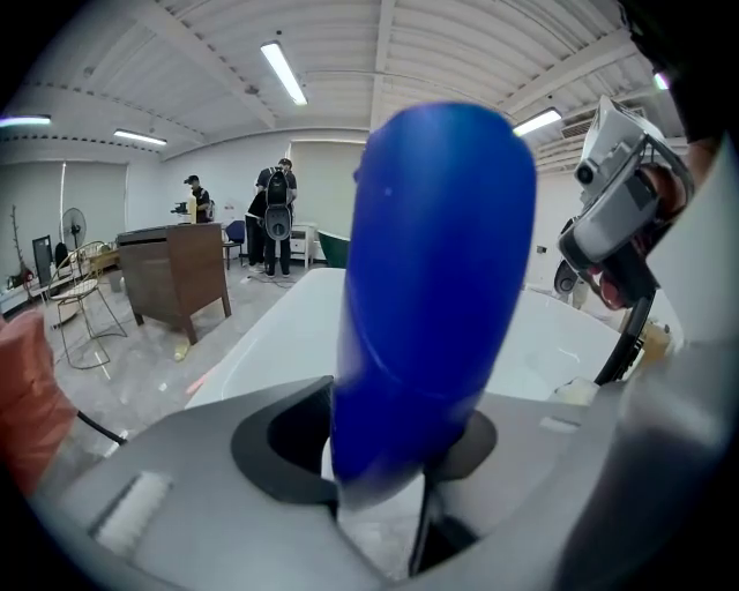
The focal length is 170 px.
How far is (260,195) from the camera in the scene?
1860mm

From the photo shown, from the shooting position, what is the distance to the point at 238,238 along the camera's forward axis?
267.4cm

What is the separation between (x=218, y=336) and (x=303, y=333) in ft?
3.915

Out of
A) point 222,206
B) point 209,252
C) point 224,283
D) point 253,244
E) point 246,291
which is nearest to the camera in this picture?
point 209,252

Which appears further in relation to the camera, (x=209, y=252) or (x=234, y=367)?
(x=209, y=252)

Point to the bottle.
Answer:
[433, 290]

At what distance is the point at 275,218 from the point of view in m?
2.016

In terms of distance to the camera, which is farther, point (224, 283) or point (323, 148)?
point (323, 148)

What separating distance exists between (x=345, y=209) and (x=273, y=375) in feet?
12.570

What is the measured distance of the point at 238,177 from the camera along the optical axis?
290.2 cm

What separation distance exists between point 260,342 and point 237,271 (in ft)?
9.728

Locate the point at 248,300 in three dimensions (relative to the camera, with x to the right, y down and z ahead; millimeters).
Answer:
(-1207, 86, 1586)

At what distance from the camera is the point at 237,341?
100.8 centimetres

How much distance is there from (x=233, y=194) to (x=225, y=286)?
331.7 centimetres

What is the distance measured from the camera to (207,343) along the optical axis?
0.905 metres

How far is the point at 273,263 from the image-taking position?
2.317 meters

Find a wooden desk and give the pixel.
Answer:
(173, 270)

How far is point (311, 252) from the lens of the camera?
3.408m

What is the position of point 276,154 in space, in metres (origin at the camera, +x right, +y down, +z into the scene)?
(-1.918, -2.953, 2.880)
